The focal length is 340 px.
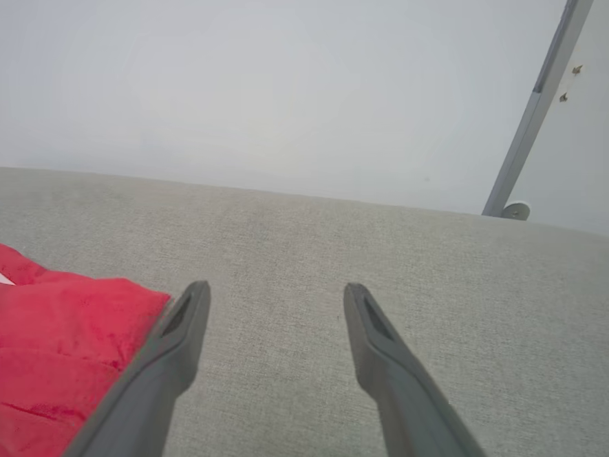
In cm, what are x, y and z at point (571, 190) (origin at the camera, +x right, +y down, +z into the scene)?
(45.6, -6.5, 61.7)

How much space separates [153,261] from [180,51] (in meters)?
0.369

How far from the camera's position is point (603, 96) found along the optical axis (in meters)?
0.530

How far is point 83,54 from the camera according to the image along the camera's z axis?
0.528 meters

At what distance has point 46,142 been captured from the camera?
2.076 ft

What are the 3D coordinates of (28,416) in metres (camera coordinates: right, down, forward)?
(-0.142, 0.097, 0.158)

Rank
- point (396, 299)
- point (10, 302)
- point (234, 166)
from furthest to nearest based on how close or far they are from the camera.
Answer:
1. point (234, 166)
2. point (396, 299)
3. point (10, 302)

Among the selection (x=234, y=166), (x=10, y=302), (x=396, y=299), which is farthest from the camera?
(x=234, y=166)

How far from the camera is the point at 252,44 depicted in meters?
0.494

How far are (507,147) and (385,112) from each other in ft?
0.615

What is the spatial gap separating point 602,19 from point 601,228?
356 millimetres

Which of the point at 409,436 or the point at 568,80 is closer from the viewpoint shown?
the point at 409,436

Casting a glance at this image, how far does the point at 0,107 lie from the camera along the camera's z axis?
599 mm

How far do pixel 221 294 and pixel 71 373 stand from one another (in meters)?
0.120

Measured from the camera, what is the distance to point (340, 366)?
23.6 centimetres

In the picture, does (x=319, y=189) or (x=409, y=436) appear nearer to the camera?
(x=409, y=436)

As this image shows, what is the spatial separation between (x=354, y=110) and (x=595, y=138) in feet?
1.260

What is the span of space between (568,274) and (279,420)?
29.4 centimetres

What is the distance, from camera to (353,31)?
470 mm

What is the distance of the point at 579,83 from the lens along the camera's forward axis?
525 millimetres

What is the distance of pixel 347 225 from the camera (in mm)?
369

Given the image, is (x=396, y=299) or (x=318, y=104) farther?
(x=318, y=104)

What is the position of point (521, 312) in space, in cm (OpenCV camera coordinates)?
(17.2, 6.8, 28.5)
